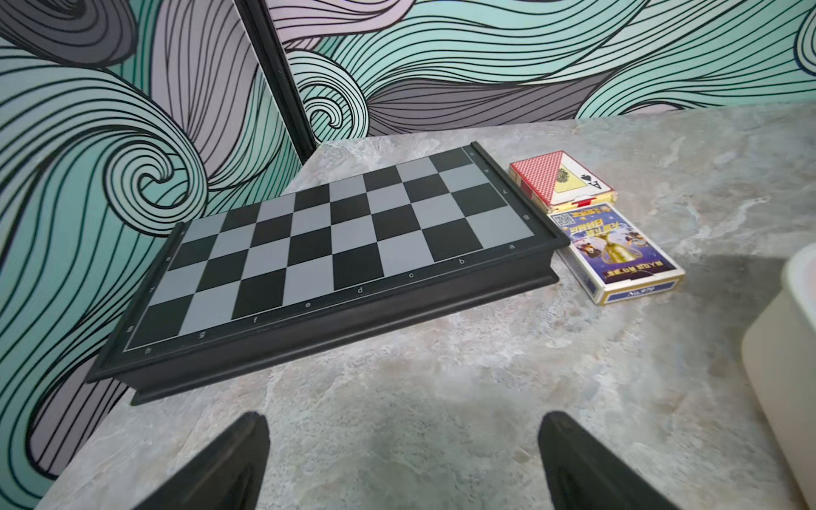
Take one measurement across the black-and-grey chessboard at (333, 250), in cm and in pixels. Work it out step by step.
Actual size: about 35.0 cm
Endpoints: (140, 297), (527, 203)
Apparent size = sqrt((527 - 140)^2 + (297 - 203)^2) = 398 px
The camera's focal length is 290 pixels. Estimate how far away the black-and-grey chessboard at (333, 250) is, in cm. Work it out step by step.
Distance = focal length * actual size / apparent size = 290 * 35.0 / 398 = 25.5 cm
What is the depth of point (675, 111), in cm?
39.5
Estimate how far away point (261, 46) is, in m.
0.436
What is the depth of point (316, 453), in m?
0.182
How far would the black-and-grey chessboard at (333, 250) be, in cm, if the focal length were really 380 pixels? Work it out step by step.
Distance = focal length * actual size / apparent size = 380 * 35.0 / 398 = 33.4 cm
